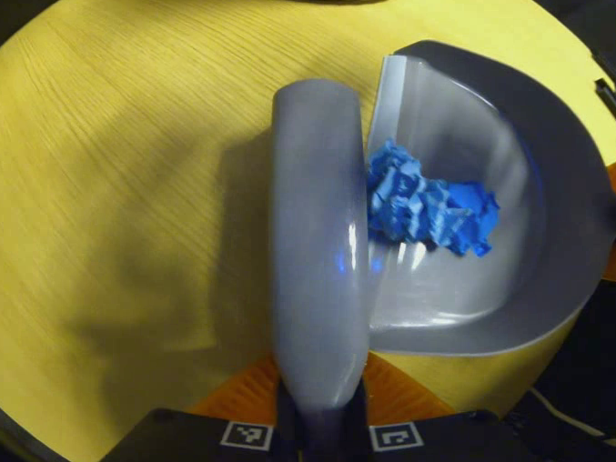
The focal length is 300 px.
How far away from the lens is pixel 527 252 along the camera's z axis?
6.64 inches

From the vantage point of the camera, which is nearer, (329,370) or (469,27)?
(329,370)

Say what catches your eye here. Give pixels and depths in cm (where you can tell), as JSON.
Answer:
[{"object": "crumpled blue paper wad", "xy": [429, 205]}, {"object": "small grey broom", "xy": [317, 233], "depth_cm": 10.9}, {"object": "grey dustpan", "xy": [542, 160]}, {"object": "round yellow desktop", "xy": [106, 205]}]

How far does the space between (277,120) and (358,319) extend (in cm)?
10.3

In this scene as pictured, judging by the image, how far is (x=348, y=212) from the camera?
11.3 centimetres

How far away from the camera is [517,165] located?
0.166 m

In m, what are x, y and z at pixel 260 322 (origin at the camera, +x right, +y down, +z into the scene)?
(-0.030, 0.066, 0.175)

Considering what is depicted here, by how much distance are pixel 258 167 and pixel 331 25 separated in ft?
0.470

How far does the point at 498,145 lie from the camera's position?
0.537 ft

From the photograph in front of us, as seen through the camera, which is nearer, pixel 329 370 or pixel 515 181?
pixel 329 370

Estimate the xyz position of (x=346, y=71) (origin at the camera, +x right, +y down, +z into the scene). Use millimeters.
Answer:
(25, -127, 174)

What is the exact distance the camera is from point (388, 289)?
0.164 m

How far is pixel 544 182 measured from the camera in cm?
16.4

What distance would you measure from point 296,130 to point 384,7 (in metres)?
0.189

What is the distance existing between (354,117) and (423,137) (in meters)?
0.064

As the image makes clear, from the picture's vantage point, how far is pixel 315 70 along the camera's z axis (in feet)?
0.567

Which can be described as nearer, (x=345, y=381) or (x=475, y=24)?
(x=345, y=381)

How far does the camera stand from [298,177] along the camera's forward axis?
113 mm
